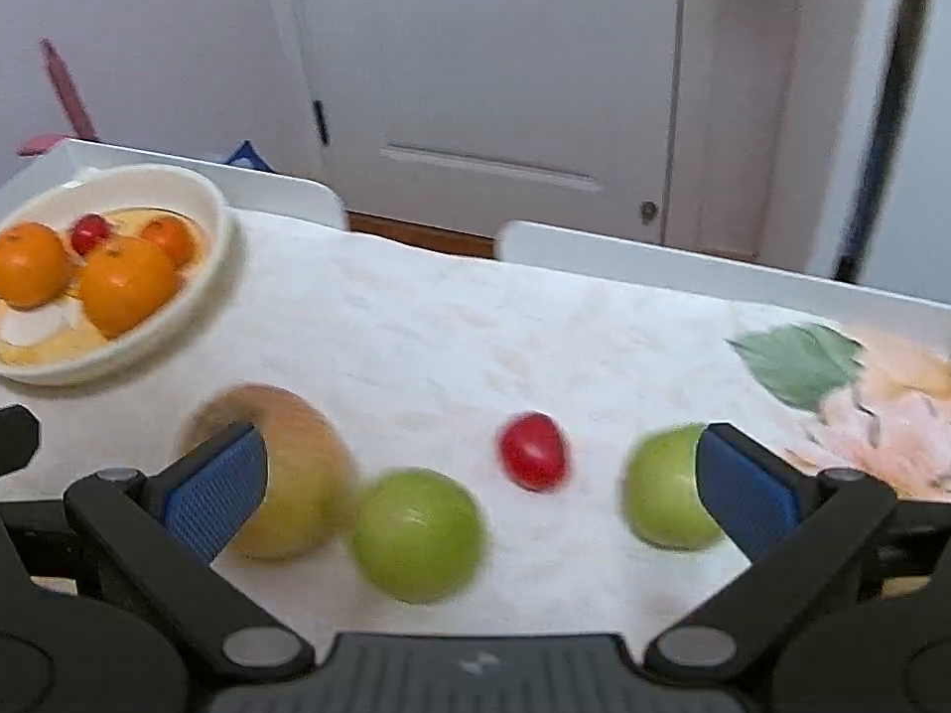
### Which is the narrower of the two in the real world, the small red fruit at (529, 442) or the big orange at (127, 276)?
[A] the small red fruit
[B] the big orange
A

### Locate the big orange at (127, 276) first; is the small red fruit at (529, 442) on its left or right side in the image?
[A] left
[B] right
B

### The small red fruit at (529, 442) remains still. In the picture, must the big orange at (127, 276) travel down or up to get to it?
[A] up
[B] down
B

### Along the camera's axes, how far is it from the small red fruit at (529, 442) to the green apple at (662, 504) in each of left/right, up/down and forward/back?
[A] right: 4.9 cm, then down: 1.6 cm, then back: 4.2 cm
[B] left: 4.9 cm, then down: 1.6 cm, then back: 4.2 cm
A

